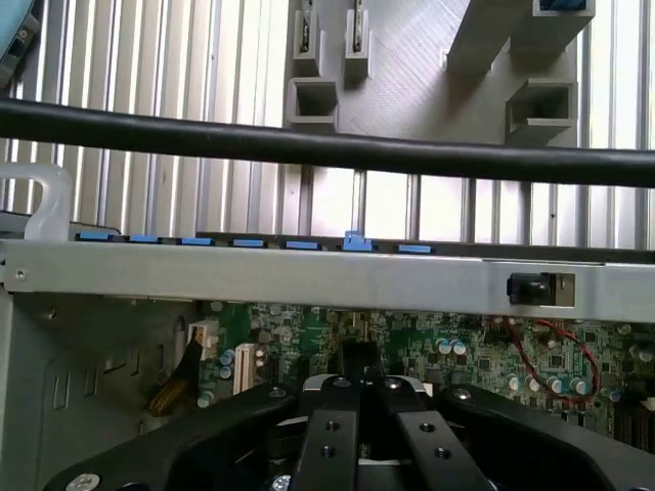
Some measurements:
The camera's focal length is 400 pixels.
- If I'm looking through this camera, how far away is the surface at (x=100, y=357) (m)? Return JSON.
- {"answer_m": 0.185}
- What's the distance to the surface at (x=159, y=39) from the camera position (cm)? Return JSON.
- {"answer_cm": 31.1}
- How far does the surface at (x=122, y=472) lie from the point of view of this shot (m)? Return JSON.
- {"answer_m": 0.074}
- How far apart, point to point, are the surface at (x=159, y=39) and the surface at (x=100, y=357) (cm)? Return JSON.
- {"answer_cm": 25.0}
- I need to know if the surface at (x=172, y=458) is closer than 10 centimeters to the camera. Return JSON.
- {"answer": true}
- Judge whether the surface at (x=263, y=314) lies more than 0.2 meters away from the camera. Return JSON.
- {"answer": true}
